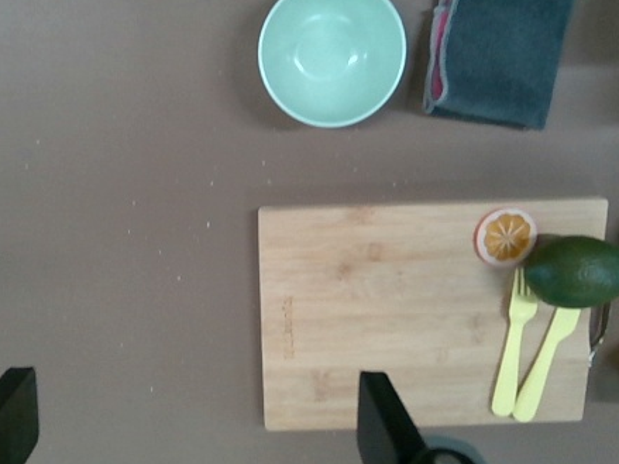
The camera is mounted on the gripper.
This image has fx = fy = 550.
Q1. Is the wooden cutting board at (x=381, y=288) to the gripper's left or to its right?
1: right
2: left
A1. 1

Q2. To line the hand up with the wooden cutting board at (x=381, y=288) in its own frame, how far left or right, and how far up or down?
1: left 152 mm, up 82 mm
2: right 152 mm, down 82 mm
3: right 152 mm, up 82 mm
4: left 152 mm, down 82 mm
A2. 2

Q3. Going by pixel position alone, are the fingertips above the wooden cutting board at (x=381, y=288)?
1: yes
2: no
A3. 2

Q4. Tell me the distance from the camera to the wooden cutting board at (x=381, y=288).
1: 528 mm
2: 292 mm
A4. 1

